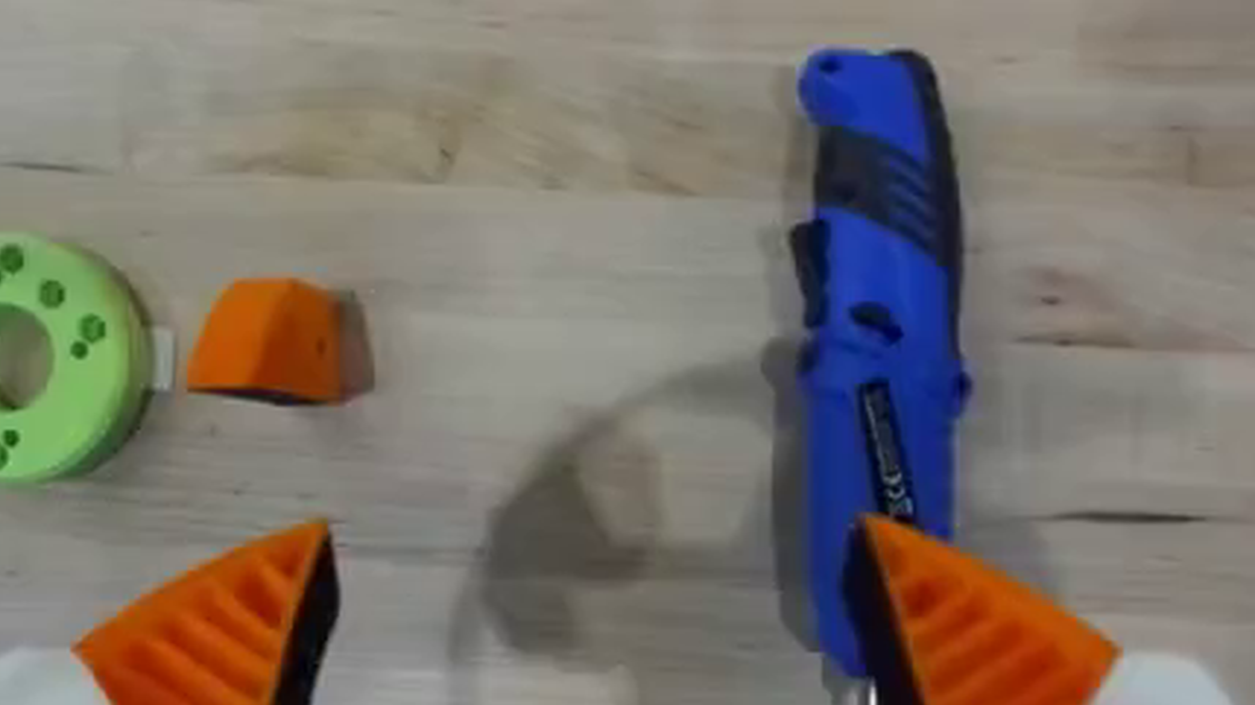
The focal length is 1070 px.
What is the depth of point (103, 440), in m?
0.379
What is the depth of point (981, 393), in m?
0.375
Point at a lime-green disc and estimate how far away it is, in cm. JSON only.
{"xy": [39, 440], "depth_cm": 37.6}
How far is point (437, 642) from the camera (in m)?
0.390
